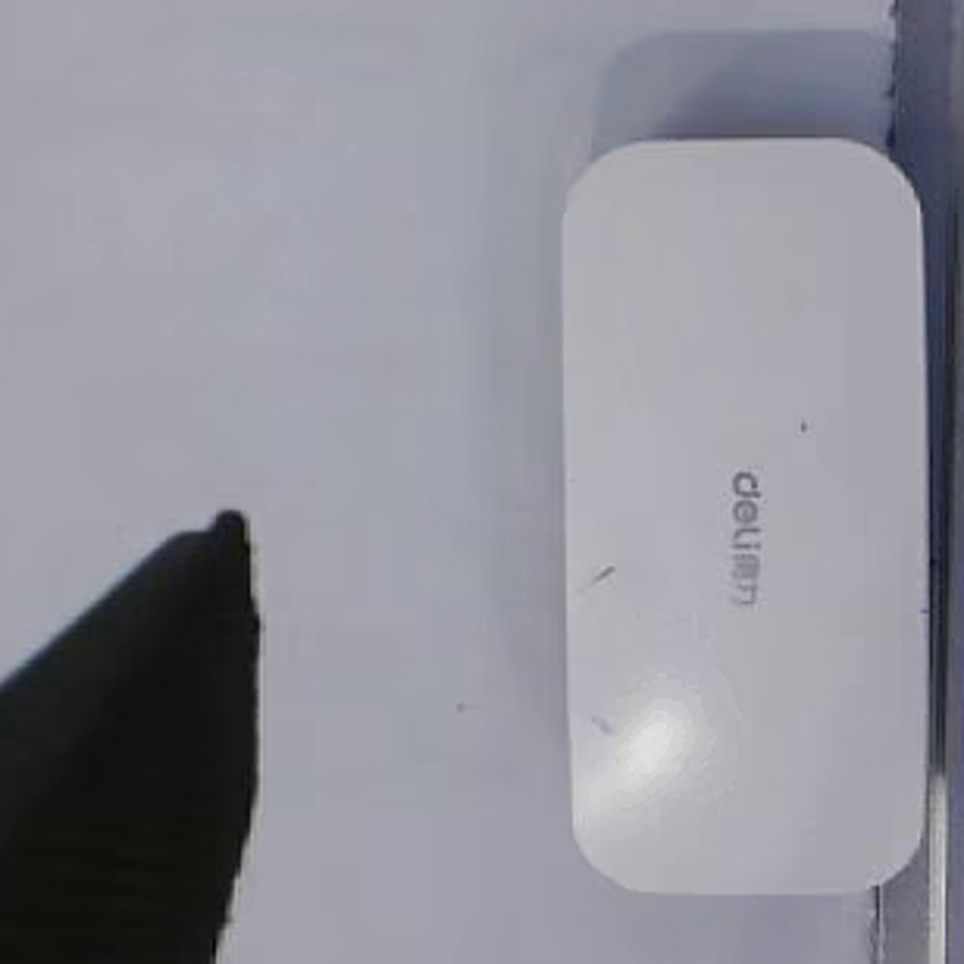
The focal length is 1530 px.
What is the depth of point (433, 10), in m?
0.282
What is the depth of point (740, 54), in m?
0.280
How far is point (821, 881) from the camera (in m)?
0.270
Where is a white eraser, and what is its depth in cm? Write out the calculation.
Pixel: (737, 276)
Edge pixels: (742, 141), (750, 892)
Span in the image = sqrt((750 - 742)^2 + (892 - 141)^2) = 751 px
Physical span: about 13.1 cm
Distance = focal length * physical span / span in the image = 1530 * 13.1 / 751 = 26.7 cm
